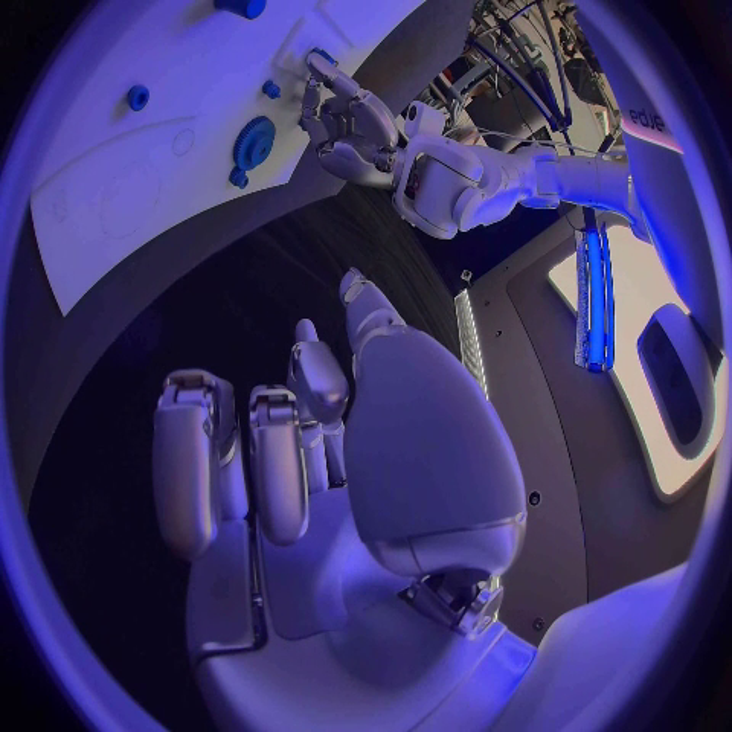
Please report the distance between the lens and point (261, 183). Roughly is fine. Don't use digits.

Two hundred sixty-eight millimetres

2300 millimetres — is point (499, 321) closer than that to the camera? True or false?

True

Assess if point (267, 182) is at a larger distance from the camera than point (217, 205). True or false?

True

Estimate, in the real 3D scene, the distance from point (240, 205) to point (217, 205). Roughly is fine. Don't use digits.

Sixty millimetres

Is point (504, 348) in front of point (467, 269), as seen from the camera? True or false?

True

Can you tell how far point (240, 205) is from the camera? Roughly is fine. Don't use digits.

Two hundred seventy-five millimetres

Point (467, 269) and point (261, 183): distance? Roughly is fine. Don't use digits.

Two thousand eight hundred nineteen millimetres

